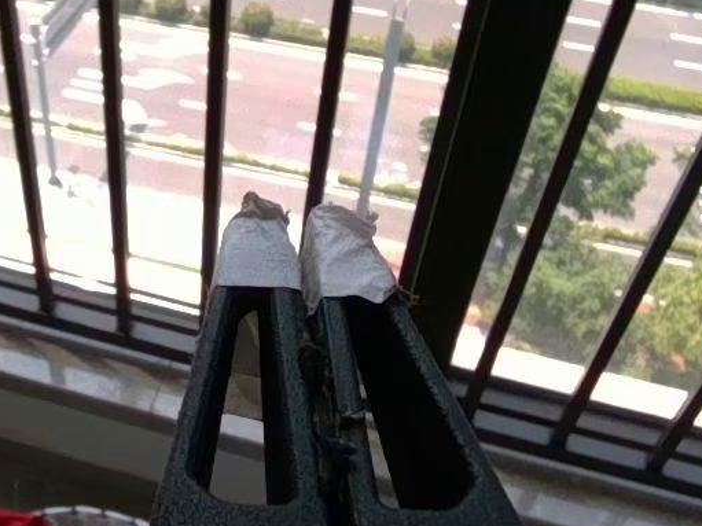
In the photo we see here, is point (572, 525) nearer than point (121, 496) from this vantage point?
Yes

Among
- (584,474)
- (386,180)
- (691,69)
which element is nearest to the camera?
(691,69)

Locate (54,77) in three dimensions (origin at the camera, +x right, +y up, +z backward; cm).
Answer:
(-36.8, 23.1, -107.1)

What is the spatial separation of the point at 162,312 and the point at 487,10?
0.690m

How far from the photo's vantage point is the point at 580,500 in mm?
1296

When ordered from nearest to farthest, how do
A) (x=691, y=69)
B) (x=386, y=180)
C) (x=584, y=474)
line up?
(x=691, y=69)
(x=386, y=180)
(x=584, y=474)

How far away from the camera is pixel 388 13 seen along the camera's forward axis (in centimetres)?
94.9

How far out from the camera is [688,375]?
1235 mm

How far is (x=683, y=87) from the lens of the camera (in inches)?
36.98

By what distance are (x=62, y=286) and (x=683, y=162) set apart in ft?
2.912

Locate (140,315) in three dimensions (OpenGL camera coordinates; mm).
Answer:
(-327, -80, -1356)

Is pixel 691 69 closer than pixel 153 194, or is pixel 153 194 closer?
pixel 691 69

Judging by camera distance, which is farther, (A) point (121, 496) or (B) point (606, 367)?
(A) point (121, 496)

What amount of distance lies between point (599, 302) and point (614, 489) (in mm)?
303

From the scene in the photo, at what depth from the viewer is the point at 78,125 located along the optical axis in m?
1.120

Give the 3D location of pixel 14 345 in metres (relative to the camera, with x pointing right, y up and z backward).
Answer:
(-0.531, -0.130, -1.354)

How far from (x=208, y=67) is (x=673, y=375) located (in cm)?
72.7

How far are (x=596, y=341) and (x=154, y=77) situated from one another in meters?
0.662

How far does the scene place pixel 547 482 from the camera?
130.7 cm

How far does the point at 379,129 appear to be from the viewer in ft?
3.472

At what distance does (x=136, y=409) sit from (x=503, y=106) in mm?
695

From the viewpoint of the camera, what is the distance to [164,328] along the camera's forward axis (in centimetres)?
134.0

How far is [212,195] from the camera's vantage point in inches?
44.17
